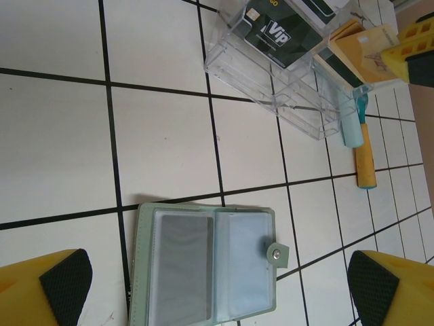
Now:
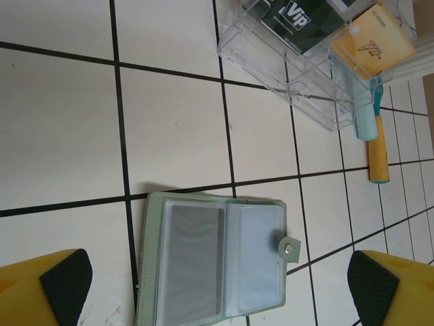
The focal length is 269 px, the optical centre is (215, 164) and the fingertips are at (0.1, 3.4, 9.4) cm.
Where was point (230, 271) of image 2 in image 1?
[220, 277]
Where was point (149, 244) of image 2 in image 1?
[140, 253]
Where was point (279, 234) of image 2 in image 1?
[267, 240]
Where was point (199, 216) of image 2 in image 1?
[188, 225]
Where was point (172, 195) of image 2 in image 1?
[162, 206]
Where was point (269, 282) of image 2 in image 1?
[259, 287]
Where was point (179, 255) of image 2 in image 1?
[169, 263]
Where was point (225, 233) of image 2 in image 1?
[214, 241]
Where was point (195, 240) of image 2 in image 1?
[185, 247]
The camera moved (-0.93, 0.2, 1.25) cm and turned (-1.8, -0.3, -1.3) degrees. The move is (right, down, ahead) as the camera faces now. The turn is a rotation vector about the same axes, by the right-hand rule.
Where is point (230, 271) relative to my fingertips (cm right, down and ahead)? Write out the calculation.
Same point in image 1: (220, 277)
Lens distortion: small
With the camera's turn undone = (220, 277) rotated by (1.8, 0.3, 1.3) degrees = (219, 267)
Shift in x = 219 - 230 = -11 px
Pixels from centre = 219 - 215 = 4 px
Depth = (focal length * move right - pixels from centre * move ahead) / shift = (269 * (-0.93) - 4 * 1.25) / (-11) = (-250.17 - 5) / (-11) = -255.17 / (-11) = 23.2 cm
Right of the camera = (x - centre x) * depth / focal length = (230 - 215) * 23.2 / 269 = 1.3 cm
Down from the camera = (y - centre y) * depth / focal length = (271 - 164) * 23.2 / 269 = 9.2 cm
Offset = (right, down, depth) - fingertips = (1.3, 9.2, 23.2) - (0.1, 3.4, 9.4) = (1.2, 5.8, 13.8) cm
If I closed now, would that point be between the fingertips? no
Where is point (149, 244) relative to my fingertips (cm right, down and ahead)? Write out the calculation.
Same point in image 1: (140, 253)
Lens distortion: small
With the camera's turn undone = (140, 253) rotated by (1.8, 0.3, 1.3) degrees = (140, 242)
Shift in x = 140 - 149 = -9 px, too small to triangulate
Depth: about 19.2 cm
Right of the camera = (x - centre x) * depth / focal length = (149 - 215) * 19.2 / 269 = -4.7 cm
Down from the camera = (y - centre y) * depth / focal length = (244 - 164) * 19.2 / 269 = 5.7 cm
Offset = (right, down, depth) - fingertips = (-4.7, 5.7, 19.2) - (0.1, 3.4, 9.4) = (-4.8, 2.3, 9.8) cm
If I closed now, would that point be between the fingertips? no
